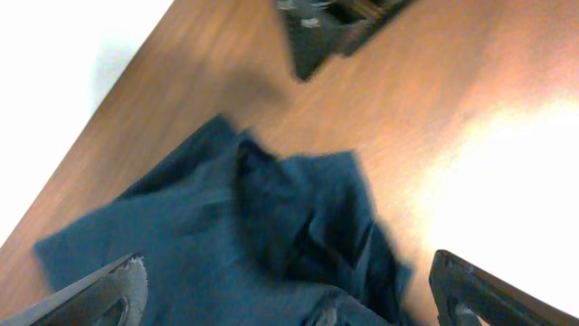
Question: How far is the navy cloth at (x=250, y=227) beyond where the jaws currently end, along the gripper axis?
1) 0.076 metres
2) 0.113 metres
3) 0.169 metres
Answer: 3) 0.169 metres

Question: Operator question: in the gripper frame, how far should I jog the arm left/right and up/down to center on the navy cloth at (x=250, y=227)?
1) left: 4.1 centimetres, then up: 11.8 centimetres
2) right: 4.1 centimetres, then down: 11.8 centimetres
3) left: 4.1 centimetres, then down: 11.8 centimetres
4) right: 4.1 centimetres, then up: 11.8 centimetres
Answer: 3) left: 4.1 centimetres, then down: 11.8 centimetres

